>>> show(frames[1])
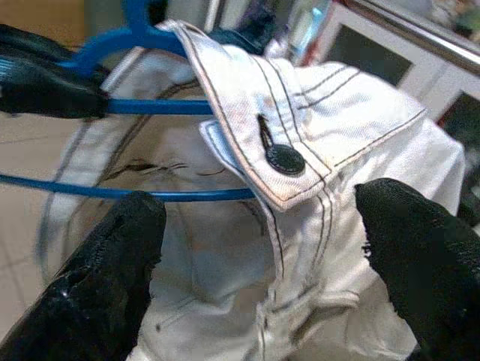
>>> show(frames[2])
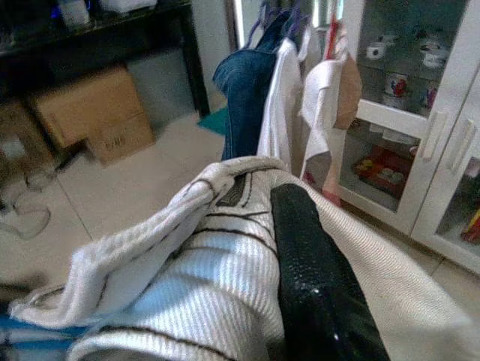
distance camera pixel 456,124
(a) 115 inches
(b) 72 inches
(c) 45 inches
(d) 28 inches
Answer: d
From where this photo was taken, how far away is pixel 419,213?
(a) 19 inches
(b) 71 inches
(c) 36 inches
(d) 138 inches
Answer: c
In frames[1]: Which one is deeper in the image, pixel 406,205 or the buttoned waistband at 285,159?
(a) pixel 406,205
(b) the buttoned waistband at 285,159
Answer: b
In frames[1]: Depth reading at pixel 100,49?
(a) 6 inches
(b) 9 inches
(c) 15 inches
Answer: a
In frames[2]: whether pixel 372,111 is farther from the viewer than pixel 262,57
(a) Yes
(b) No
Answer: a
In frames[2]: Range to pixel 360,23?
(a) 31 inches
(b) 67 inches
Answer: a
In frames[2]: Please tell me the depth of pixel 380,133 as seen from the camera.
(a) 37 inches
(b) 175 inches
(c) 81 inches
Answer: a
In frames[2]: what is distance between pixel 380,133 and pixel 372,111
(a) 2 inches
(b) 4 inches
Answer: b
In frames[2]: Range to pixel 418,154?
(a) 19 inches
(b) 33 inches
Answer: b
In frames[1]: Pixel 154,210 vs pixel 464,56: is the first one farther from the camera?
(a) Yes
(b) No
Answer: b
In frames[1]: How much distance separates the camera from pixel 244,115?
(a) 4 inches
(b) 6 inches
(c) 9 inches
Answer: b
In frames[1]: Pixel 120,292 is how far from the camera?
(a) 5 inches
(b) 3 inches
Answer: b
